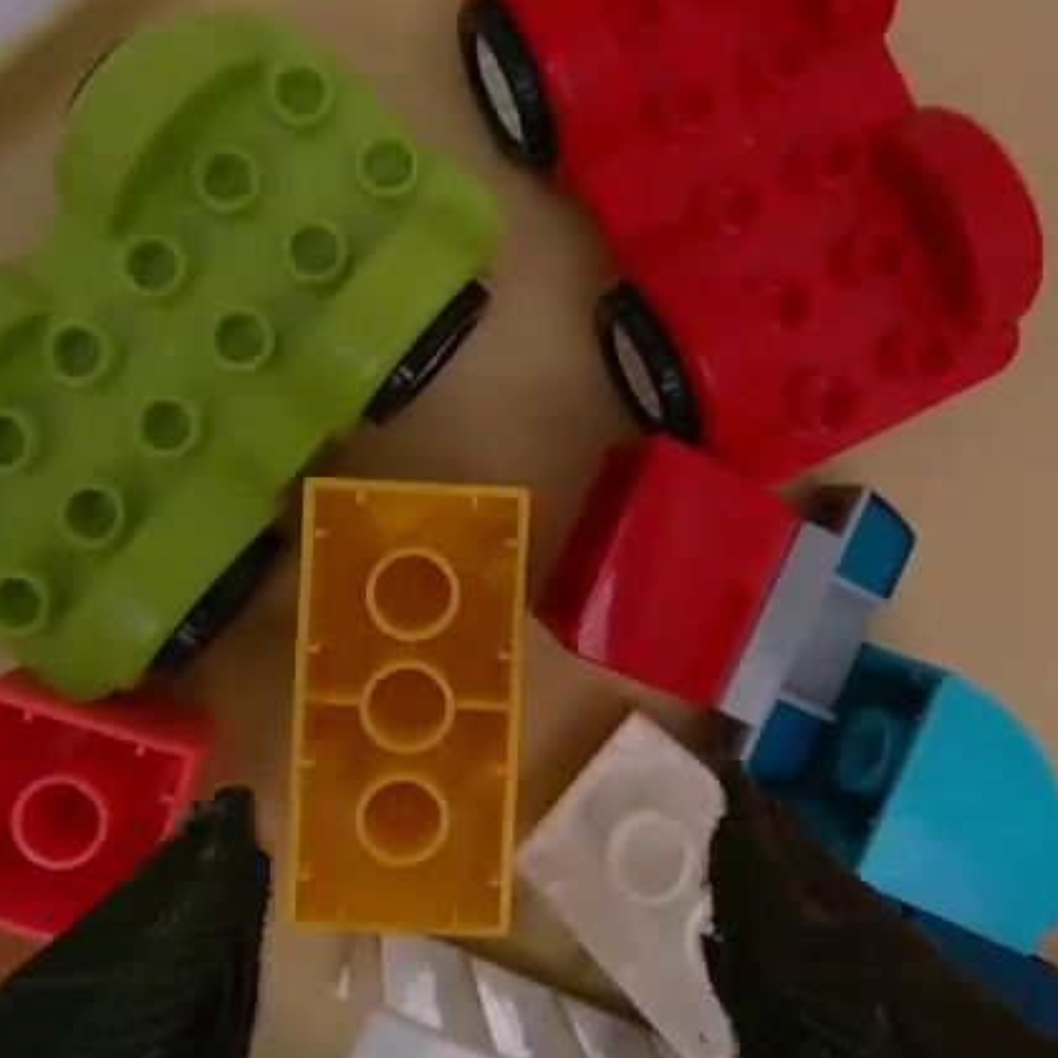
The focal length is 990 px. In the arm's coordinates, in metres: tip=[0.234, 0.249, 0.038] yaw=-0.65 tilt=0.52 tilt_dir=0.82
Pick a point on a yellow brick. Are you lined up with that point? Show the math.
Yellow brick: pixel (410, 705)
Where the gripper would land: (463, 746)
Offset right in the picture ≈ -0.008 m
Offset up in the picture ≈ 0.007 m
Picture right, in the arm's axes = (cos(yaw), sin(yaw)) = (cos(-0.65), sin(-0.65)) = (0.796, -0.605)
Picture up, in the arm's axes = (-sin(yaw), cos(yaw)) = (0.605, 0.796)
Move = offset right · picture right + offset up · picture up = -0.008 · (0.796, -0.605) + 0.007 · (0.605, 0.796) = (-0.002, 0.010) m
New position = tip + move = (0.234, 0.249) + (-0.002, 0.010) = (0.232, 0.259) m
Length of the move = √((-0.002)² + 0.010²) = 0.010 m
Lined up (within 0.02 m)? 0.010 < 0.02, so yes
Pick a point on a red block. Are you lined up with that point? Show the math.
Red block: pixel (675, 566)
Where the gripper would land: (463, 746)
Offset right in the picture ≈ 0.030 m
Offset up in the picture ≈ 0.027 m
Picture right, in the arm's axes = (cos(yaw), sin(yaw)) = (cos(-0.65), sin(-0.65)) = (0.796, -0.605)
Picture up, in the arm's axes = (-sin(yaw), cos(yaw)) = (0.605, 0.796)
Move = offset right · picture right + offset up · picture up = 0.030 · (0.796, -0.605) + 0.027 · (0.605, 0.796) = (0.040, 0.003) m
New position = tip + move = (0.234, 0.249) + (0.040, 0.003) = (0.274, 0.252) m
Length of the move = √(0.040² + 0.003²) = 0.040 m
Lined up (within 0.02 m)? 0.040 ≥ 0.02, so no
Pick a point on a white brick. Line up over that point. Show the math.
White brick: pixel (640, 857)
Where the gripper would land: (463, 746)
Offset right in the picture ≈ 0.026 m
Offset up in the picture ≈ -0.017 m
Picture right, in the arm's axes = (cos(yaw), sin(yaw)) = (cos(-0.65), sin(-0.65)) = (0.796, -0.605)
Picture up, in the arm's axes = (-sin(yaw), cos(yaw)) = (0.605, 0.796)
Move = offset right · picture right + offset up · picture up = 0.026 · (0.796, -0.605) + (-0.017) · (0.605, 0.796) = (0.010, -0.029) m
New position = tip + move = (0.234, 0.249) + (0.010, -0.029) = (0.244, 0.220) m
Length of the move = √(0.010² + (-0.029)²) = 0.031 m
Lined up to begin with (within 0.02 m)? 0.031 ≥ 0.02, so no
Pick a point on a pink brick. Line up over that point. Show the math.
Pink brick: pixel (61, 804)
Where the gripper would land: (463, 746)
Offset right in the picture ≈ -0.059 m
Offset up in the picture ≈ -0.008 m
Picture right, in the arm's axes = (cos(yaw), sin(yaw)) = (cos(-0.65), sin(-0.65)) = (0.796, -0.605)
Picture up, in the arm's axes = (-sin(yaw), cos(yaw)) = (0.605, 0.796)
Move = offset right · picture right + offset up · picture up = -0.059 · (0.796, -0.605) + (-0.008) · (0.605, 0.796) = (-0.052, 0.029) m
New position = tip + move = (0.234, 0.249) + (-0.052, 0.029) = (0.182, 0.278) m
Length of the move = √((-0.052)² + 0.029²) = 0.060 m
Lined up to begin with (within 0.02 m)? 0.060 ≥ 0.02, so no
